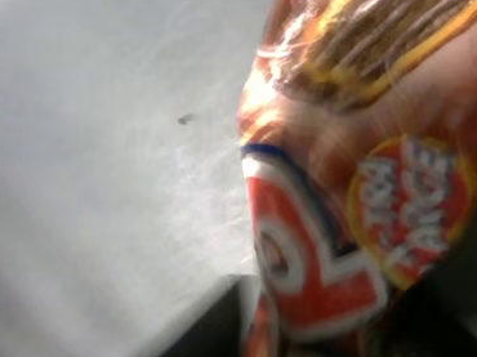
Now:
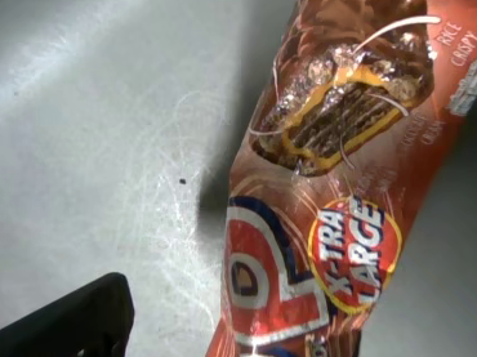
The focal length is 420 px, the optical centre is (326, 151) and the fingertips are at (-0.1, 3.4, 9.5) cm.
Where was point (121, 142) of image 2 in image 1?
[104, 71]
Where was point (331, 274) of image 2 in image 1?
[381, 246]
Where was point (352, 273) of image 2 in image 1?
[409, 240]
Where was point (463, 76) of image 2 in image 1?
out of view
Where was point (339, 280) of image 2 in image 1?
[393, 250]
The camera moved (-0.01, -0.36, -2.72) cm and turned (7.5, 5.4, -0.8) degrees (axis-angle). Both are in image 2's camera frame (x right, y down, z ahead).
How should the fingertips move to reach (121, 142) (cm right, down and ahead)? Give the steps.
In image 1: (104, 71)
Lens distortion: small
Without the rotation = (104, 71) rotated by (-7.5, -5.4, 0.8) degrees = (56, 121)
Parallax in x = 56 - 121 = -65 px
Pixels from centre = 56 - 326 = -270 px
Depth = (focal length * move right - pixels from centre * move ahead) / parallax = (420 * (-0.01) - (-270) * (-2.72)) / (-65) = (-4.2 - 734.4) / (-65) = -738.6 / (-65) = 11.4 cm
Right of the camera = (x - centre x) * depth / focal length = (121 - 326) * 11.4 / 420 = -5.6 cm
Down from the camera = (y - centre y) * depth / focal length = (142 - 151) * 11.4 / 420 = -0.2 cm
From the fingertips = (right, down, depth) - fingertips = (-5.6, -0.2, 11.4) - (-0.1, 3.4, 9.5) = (-5.5, -3.6, 1.9) cm
If I closed now, would that point be between the fingertips? no
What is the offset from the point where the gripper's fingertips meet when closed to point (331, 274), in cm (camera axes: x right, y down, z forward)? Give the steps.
In image 1: (381, 246)
Lens distortion: small
Without the rotation = (381, 246) rotated by (-7.5, -5.4, 0.8) degrees = (341, 305)
Parallax in y = 305 - 274 = 31 px
Pixels from centre = 305 - 151 = 154 px
Depth = (focal length * move down - pixels from centre * move ahead) / parallax = (420 * (-0.36) - 154 * (-2.72)) / 31 = (-151.2 - (-418.88)) / 31 = 267.68 / 31 = 8.6 cm
Right of the camera = (x - centre x) * depth / focal length = (331 - 326) * 8.6 / 420 = 0.1 cm
Down from the camera = (y - centre y) * depth / focal length = (274 - 151) * 8.6 / 420 = 2.5 cm
From the fingertips = (right, down, depth) - fingertips = (0.1, 2.5, 8.6) - (-0.1, 3.4, 9.5) = (0.2, -0.9, -0.9) cm
If I closed now, would that point be between the fingertips? maybe
